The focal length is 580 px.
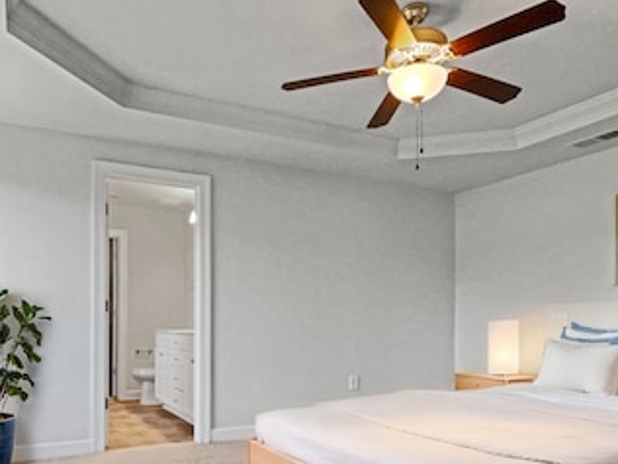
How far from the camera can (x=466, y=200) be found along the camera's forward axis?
20.0 feet

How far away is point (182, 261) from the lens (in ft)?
24.4

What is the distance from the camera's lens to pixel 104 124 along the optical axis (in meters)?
4.09

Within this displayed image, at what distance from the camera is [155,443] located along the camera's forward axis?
4.53 metres

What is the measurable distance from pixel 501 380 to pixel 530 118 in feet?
6.88

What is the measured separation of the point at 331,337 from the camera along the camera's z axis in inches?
210

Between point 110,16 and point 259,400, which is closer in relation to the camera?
point 110,16

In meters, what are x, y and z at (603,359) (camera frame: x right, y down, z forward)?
(1.94, 0.86, 3.93)

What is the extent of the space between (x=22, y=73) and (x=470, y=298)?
4488 millimetres

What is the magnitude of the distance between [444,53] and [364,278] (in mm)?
3319

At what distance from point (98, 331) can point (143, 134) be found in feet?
4.94

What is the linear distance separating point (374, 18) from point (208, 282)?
2897mm

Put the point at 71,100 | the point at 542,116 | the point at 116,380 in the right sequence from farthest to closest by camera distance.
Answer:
the point at 116,380 → the point at 542,116 → the point at 71,100

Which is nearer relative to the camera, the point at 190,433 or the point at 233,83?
the point at 233,83

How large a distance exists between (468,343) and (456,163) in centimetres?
192

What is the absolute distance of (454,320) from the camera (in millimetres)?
6093

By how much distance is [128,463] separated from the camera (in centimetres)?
389

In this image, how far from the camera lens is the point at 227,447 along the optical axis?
4.40 m

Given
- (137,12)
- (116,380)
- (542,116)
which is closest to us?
(137,12)

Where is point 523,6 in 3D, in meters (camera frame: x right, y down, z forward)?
(0.99, -1.04, 2.89)

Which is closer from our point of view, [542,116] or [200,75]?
[200,75]

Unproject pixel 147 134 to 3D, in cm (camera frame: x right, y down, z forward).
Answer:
(-120, -71, 430)

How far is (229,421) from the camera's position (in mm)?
4675
